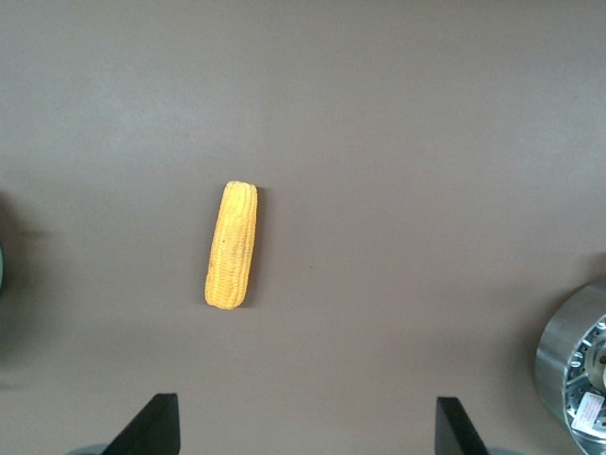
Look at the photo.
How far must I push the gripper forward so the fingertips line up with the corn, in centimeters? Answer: 35.2 cm
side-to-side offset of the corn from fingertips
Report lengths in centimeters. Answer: 11.1 cm to the left
